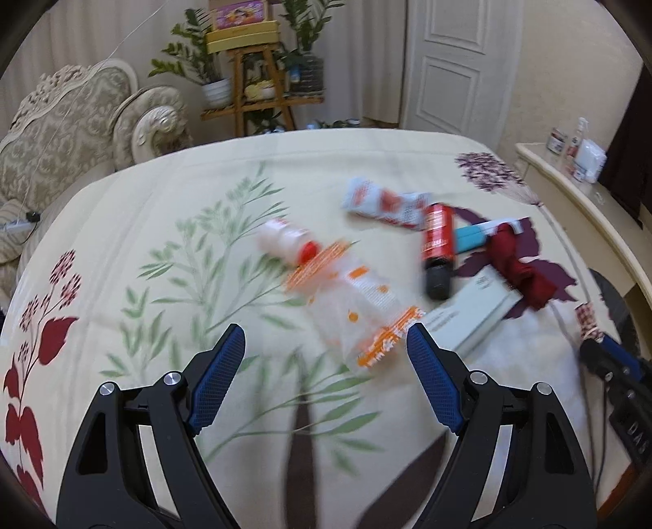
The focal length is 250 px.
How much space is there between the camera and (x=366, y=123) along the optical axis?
73.05 inches

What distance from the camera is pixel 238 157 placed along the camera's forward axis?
277mm

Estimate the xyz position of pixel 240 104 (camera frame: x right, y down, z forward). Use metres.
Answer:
(-0.382, -0.696, 0.901)

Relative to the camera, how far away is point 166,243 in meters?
0.19

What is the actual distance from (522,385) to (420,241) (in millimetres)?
128

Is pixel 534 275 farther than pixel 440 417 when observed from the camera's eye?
Yes

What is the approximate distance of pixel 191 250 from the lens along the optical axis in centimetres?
18.1

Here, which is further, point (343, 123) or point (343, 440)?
point (343, 123)

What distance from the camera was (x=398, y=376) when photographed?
12.0 centimetres

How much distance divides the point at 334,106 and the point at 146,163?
66.91 inches

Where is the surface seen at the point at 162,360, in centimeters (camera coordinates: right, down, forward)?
(-10.2, 6.1, 12.3)

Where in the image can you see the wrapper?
[358,301]

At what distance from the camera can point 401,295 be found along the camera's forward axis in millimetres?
152

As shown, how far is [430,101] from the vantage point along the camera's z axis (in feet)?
4.77

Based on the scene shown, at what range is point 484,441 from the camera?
43 millimetres

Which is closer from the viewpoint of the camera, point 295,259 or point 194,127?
point 295,259

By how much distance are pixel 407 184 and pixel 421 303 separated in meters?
0.13

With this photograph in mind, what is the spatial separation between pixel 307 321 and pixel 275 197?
125mm
